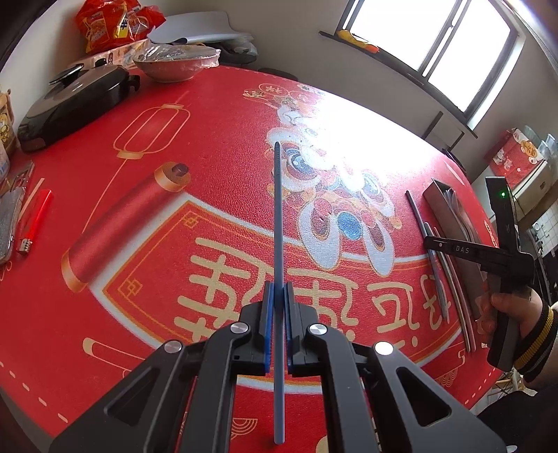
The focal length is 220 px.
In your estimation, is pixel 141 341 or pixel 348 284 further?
pixel 348 284

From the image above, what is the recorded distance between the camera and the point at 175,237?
0.566 feet

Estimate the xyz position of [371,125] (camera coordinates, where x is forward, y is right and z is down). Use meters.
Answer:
(0.471, 0.244, -0.275)

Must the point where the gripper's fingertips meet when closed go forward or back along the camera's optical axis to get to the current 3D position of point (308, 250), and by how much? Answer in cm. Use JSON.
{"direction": "forward", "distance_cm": 7.4}

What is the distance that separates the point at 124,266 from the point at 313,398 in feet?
0.609

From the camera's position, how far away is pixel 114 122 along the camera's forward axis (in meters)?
0.232

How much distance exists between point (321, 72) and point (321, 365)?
1.397 metres

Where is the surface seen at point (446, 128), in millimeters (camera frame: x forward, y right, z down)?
(1156, 1342, -821)

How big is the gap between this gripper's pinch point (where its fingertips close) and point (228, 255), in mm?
65

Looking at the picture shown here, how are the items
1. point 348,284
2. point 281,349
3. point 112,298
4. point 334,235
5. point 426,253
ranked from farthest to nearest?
point 426,253, point 334,235, point 348,284, point 112,298, point 281,349

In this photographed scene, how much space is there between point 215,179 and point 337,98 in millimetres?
511

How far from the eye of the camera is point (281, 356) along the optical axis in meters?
0.103

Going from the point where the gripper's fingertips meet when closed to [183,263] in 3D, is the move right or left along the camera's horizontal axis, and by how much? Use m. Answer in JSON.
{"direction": "left", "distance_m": 0.076}

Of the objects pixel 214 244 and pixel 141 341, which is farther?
pixel 214 244

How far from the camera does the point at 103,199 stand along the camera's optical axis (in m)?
0.166

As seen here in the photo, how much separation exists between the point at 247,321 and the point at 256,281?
0.090 meters

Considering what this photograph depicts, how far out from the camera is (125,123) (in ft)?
0.773

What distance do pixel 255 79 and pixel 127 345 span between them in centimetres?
56.9

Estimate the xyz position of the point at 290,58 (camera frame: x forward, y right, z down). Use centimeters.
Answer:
(94.2, 7.5, -100.3)

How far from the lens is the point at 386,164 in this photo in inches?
14.32

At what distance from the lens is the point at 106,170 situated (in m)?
0.185

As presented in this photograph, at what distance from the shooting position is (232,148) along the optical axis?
25.7 centimetres

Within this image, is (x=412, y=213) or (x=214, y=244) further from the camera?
(x=412, y=213)

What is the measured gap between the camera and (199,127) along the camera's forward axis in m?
0.267

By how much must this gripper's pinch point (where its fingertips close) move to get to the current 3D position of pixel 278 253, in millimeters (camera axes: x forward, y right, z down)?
(2, 1, -21)

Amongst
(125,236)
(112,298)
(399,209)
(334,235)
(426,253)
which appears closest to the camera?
(112,298)

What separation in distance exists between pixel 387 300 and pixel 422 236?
0.149 meters
